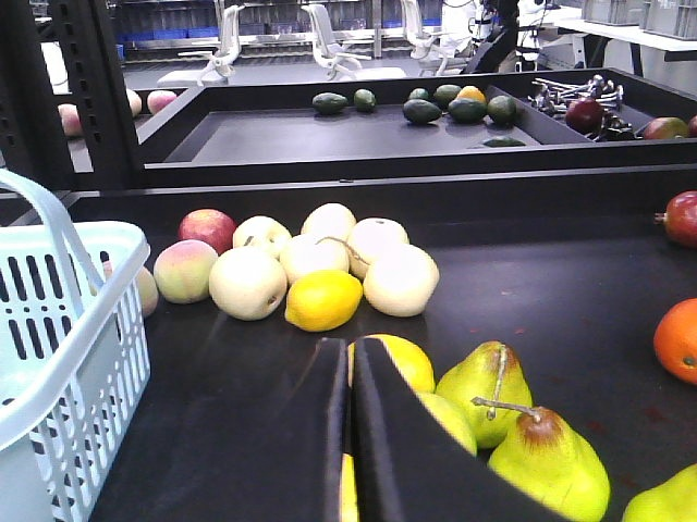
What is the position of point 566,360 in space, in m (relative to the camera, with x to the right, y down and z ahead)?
(0.218, 0.114, 0.532)

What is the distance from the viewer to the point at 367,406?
3.49 inches

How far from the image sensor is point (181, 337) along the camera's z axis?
59.7 centimetres

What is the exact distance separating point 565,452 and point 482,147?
2.486 feet

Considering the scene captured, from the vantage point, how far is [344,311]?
582 mm

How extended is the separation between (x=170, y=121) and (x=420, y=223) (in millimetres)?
689

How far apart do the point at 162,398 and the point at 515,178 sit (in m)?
0.57

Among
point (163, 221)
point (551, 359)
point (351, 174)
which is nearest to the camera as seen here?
point (551, 359)

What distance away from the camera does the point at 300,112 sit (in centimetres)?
153.9

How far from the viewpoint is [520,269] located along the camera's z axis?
0.70 m

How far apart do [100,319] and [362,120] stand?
1.15 metres

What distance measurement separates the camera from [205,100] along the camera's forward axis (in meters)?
1.53

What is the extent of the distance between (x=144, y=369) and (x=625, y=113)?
130.8 cm

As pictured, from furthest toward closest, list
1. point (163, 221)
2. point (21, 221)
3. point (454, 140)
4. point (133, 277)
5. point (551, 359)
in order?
point (454, 140)
point (163, 221)
point (21, 221)
point (551, 359)
point (133, 277)

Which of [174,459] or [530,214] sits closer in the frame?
[174,459]

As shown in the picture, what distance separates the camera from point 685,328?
0.47 meters

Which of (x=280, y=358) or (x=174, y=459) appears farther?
(x=280, y=358)

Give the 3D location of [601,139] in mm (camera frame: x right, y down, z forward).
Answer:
(537, -219, 1133)

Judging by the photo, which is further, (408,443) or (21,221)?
(21,221)

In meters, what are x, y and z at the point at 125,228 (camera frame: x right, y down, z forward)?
(-0.196, -0.014, 0.488)

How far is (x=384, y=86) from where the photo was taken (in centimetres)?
156.6

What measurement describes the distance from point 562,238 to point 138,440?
60.1cm

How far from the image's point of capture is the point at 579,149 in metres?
0.90
